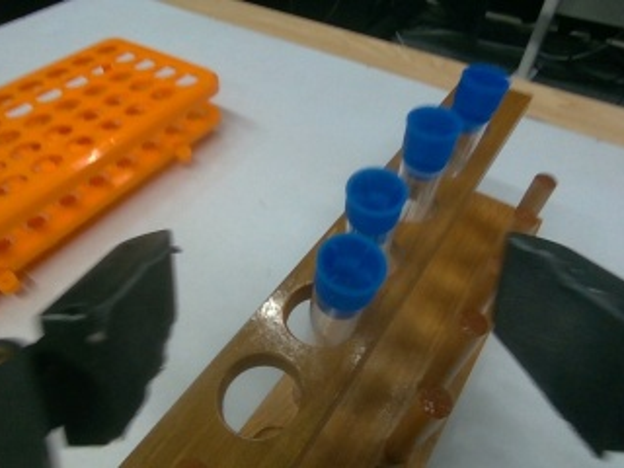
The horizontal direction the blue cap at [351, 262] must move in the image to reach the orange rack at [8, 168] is left.
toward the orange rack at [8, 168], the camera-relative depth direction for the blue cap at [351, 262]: farther
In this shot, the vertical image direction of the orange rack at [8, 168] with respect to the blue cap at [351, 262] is up.
